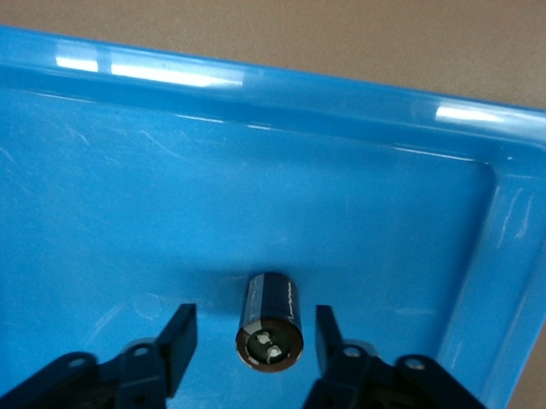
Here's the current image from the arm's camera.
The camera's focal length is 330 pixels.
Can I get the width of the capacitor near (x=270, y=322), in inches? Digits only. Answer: 1.0
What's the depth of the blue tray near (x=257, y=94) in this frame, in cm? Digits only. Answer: 12.9
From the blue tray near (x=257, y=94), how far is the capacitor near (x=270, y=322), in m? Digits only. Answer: 0.094
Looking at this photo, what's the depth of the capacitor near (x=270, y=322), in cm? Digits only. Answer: 14.0
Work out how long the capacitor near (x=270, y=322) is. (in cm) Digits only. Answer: 4.9
